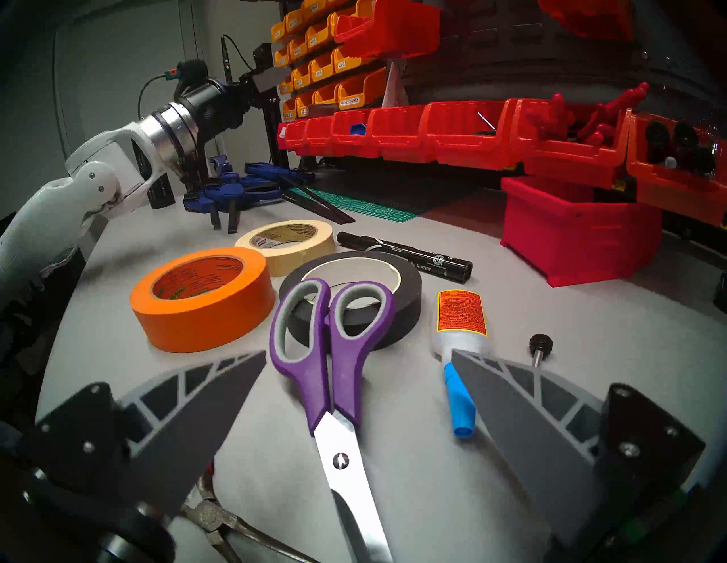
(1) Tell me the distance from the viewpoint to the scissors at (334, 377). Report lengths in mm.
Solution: 133 millimetres.
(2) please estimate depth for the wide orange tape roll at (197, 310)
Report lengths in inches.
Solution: 7 inches.
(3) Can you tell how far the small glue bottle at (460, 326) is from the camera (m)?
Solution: 0.16 metres.
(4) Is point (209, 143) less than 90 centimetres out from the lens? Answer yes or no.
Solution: No.
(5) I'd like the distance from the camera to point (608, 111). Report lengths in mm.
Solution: 188 millimetres.
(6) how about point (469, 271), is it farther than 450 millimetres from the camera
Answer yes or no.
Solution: No.
